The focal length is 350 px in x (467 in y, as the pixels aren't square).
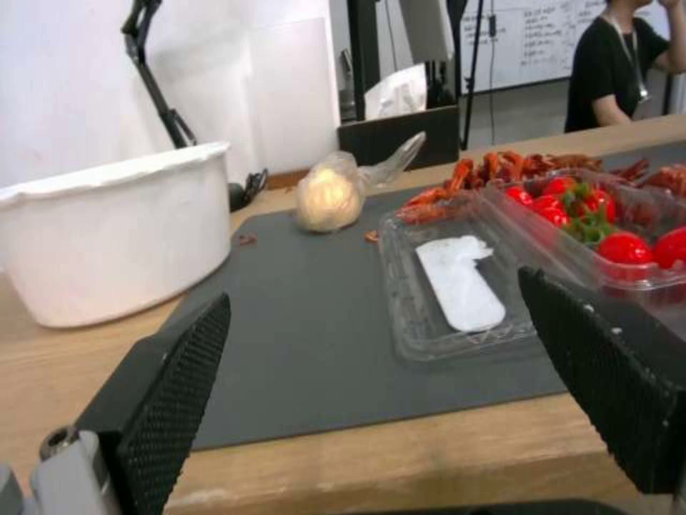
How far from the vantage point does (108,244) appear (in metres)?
0.274

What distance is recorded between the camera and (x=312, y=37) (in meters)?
0.664

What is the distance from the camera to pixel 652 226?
0.818 feet

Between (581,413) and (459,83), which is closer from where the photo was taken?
(581,413)

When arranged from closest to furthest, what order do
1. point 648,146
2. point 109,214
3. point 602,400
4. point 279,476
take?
point 602,400
point 279,476
point 109,214
point 648,146

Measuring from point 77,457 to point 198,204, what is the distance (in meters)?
0.277

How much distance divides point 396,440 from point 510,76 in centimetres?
269.2

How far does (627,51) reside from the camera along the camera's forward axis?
1573 mm

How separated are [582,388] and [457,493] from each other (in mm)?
65

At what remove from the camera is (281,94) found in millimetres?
689

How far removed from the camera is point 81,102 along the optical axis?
28.23 inches

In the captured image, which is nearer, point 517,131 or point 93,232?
point 93,232

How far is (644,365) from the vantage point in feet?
0.231

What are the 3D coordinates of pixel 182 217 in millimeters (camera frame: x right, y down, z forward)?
(-142, -29, 306)

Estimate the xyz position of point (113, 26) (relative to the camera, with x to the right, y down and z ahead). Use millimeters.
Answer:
(-454, -347, 682)

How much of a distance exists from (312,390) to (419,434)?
0.061 metres

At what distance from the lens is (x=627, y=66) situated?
1.582 metres
